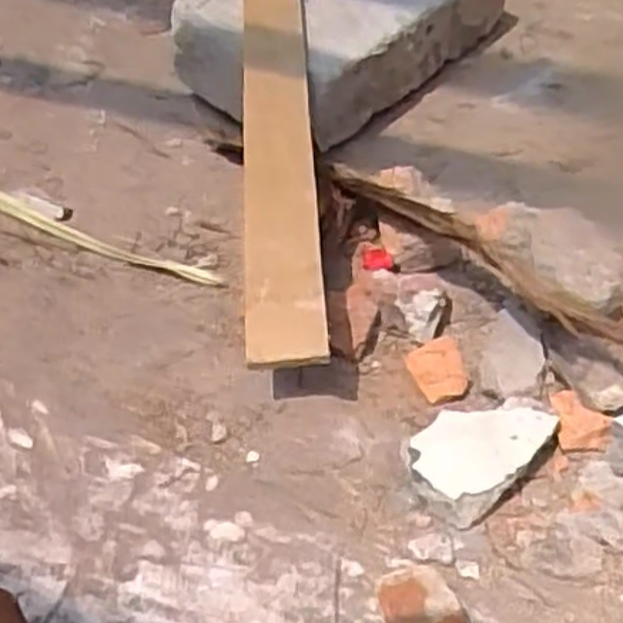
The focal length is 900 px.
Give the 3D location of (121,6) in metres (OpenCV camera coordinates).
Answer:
(-0.225, -0.363, 1.065)

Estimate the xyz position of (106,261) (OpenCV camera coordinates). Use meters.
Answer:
(-0.184, -0.045, 0.807)

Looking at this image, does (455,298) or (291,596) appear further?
(455,298)

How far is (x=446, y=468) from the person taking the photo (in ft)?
1.903

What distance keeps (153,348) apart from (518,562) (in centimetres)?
30.6

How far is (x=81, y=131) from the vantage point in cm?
92.3

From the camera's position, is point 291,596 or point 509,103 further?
point 509,103

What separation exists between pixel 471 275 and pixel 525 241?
0.063 m

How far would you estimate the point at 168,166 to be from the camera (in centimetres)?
89.7

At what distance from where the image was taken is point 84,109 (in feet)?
3.134

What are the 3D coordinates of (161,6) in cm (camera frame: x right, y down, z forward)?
(-17.9, -36.6, 107.3)

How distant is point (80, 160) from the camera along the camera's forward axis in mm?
897

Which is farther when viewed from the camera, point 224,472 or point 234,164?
point 234,164

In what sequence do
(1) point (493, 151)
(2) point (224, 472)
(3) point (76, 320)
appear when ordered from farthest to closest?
(1) point (493, 151) > (3) point (76, 320) > (2) point (224, 472)

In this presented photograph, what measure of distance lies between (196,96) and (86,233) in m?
0.208

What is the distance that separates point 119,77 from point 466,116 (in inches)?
15.05

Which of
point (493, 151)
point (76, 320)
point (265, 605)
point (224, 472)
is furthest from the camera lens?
point (493, 151)

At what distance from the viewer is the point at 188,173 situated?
0.890 meters

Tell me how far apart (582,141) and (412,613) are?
1.829ft

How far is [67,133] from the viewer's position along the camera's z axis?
0.924 m

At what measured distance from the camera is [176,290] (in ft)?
2.559

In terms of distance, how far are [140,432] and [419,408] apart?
206 mm

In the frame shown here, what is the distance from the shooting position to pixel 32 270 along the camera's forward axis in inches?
31.28
